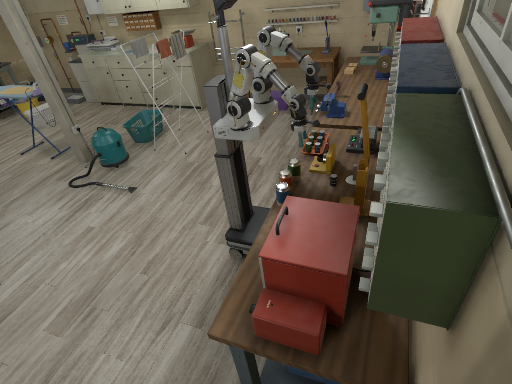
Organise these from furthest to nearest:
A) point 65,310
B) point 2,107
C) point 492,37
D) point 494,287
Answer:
point 2,107 → point 65,310 → point 492,37 → point 494,287

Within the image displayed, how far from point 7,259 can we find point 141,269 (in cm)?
131.1

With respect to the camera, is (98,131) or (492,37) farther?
(98,131)

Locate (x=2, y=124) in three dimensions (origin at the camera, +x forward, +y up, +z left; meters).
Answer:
(5.585, 1.210, 4.545)

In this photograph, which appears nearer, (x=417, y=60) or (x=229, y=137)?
(x=417, y=60)

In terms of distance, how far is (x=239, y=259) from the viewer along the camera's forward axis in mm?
2442

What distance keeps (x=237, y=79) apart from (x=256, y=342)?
3.736 ft

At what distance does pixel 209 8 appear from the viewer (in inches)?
181.58

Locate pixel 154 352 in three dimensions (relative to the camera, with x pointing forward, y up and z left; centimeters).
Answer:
(193.6, -99.8, 63.1)

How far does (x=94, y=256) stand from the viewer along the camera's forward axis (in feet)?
8.744

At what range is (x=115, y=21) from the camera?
530.1 cm

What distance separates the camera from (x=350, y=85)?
2720 mm

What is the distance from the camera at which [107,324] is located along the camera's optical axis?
83.81 inches

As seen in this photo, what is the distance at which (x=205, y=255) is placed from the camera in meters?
2.533

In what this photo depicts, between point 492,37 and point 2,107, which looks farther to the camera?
point 2,107

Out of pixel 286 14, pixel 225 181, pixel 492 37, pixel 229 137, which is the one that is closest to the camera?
pixel 492 37

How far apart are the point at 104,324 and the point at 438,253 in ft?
7.392

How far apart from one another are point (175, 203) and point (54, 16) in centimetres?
508.3

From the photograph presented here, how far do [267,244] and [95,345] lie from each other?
1.719 meters

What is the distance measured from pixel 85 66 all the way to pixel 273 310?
588.0cm

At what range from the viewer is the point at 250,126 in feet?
5.479

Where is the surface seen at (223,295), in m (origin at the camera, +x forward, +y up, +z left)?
(2.211, -0.735, 0.231)

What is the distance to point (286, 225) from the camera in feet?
3.348
